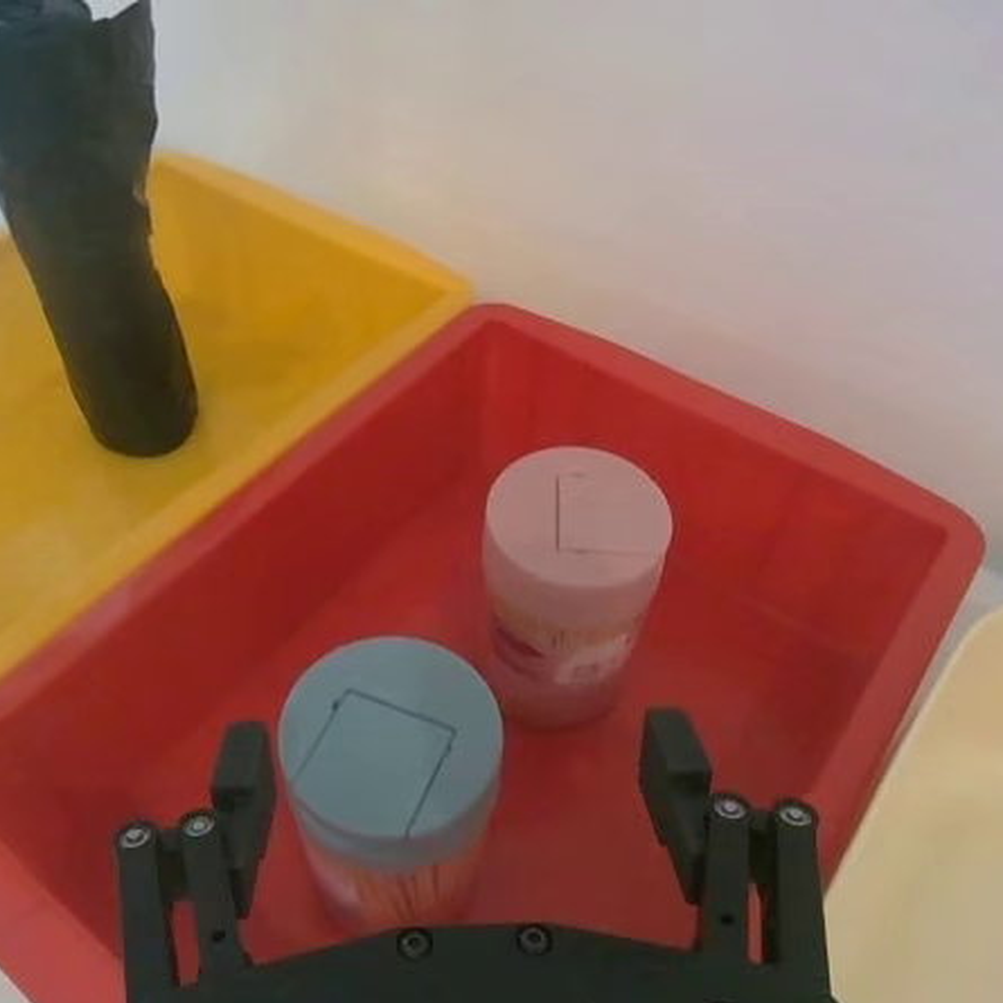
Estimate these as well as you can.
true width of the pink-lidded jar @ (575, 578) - 44 mm.
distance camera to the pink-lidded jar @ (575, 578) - 225 mm.
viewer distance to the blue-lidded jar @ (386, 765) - 191 mm.
